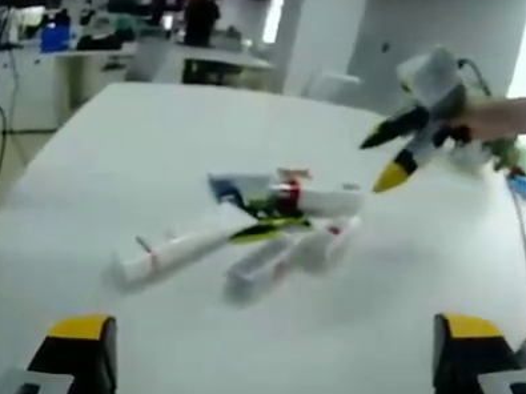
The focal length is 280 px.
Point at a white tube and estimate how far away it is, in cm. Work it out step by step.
Position in the image: (191, 238)
Edge pixels: (179, 225), (194, 256)
Apparent size = sqrt((194 - 179)**2 + (256 - 225)**2) = 34 px
Real size ~ 3.8 cm
Depth = focal length * real size / apparent size = 280 * 3.8 / 34 = 31.3 cm
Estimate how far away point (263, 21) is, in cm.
507.4
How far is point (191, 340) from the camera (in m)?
0.216
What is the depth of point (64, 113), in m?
2.097
